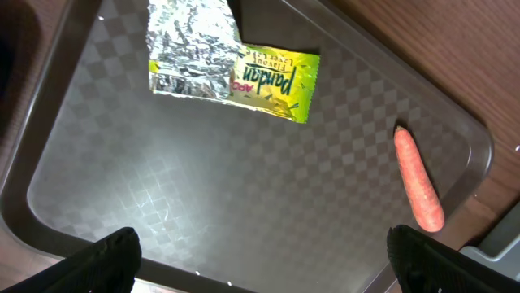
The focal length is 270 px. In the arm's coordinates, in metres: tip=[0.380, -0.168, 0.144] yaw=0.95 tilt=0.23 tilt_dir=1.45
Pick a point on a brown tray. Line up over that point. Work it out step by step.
Brown tray: pixel (258, 198)
Going straight down, the gripper lands at: (227, 128)
Gap right in the image ≈ 0.029 m
Gap up in the image ≈ -0.074 m
Image right, in the arm's axes = (cos(yaw), sin(yaw)) = (cos(0.95), sin(0.95)) = (0.582, 0.813)
Image up, in the arm's axes = (-sin(yaw), cos(yaw)) = (-0.813, 0.582)
Move = gap right · image right + gap up · image up = 0.029 · (0.582, 0.813) + (-0.074) · (-0.813, 0.582) = (0.077, -0.019) m
New position = tip + move = (0.380, -0.168) + (0.077, -0.019) = (0.457, -0.187) m
Length of the move = √(0.077² + (-0.019)²) = 0.079 m
Already lined up (within 0.02 m)? 0.079 ≥ 0.02, so no
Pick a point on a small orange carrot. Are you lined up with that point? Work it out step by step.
Small orange carrot: pixel (426, 208)
Going straight down, the gripper lands at: (227, 128)
Gap right in the image ≈ 0.207 m
Gap up in the image ≈ -0.092 m
Image right, in the arm's axes = (cos(yaw), sin(yaw)) = (cos(0.95), sin(0.95)) = (0.582, 0.813)
Image up, in the arm's axes = (-sin(yaw), cos(yaw)) = (-0.813, 0.582)
Move = gap right · image right + gap up · image up = 0.207 · (0.582, 0.813) + (-0.092) · (-0.813, 0.582) = (0.195, 0.115) m
New position = tip + move = (0.380, -0.168) + (0.195, 0.115) = (0.575, -0.053) m
Length of the move = √(0.195² + 0.115²) = 0.226 m
Lined up (within 0.02 m)? 0.226 ≥ 0.02, so no
